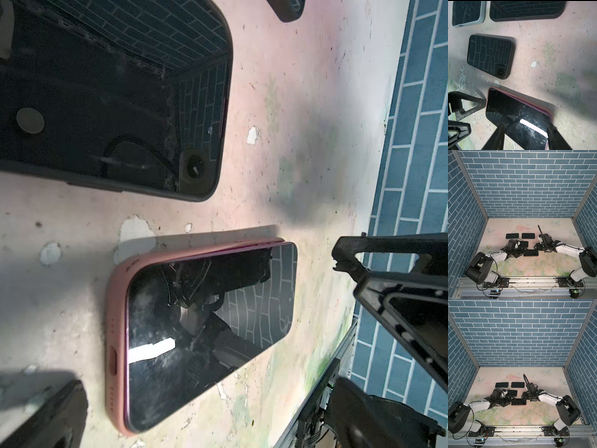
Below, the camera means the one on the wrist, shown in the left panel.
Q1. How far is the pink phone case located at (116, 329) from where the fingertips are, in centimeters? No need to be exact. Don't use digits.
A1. Four centimetres

